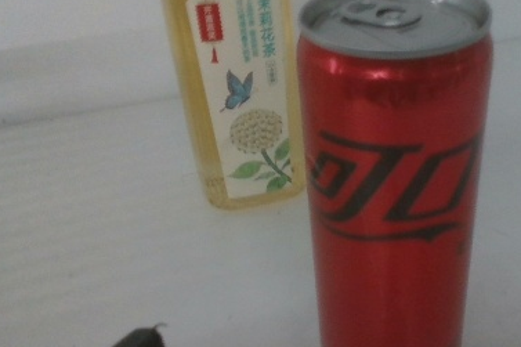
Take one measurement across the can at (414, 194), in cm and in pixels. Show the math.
True size ≈ 5.2 cm
Edges: (308, 194), (476, 194)
Size in the image = 476 - 308 = 168 px
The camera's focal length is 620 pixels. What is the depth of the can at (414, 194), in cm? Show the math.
Depth = focal length * true size / size in the image = 620 * 5.2 / 168 = 19.2 cm
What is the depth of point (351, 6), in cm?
18.3
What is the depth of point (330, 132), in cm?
17.4
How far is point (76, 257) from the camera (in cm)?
32.5
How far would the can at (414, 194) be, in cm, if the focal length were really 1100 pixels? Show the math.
Depth = focal length * true size / size in the image = 1100 * 5.2 / 168 = 34.0 cm
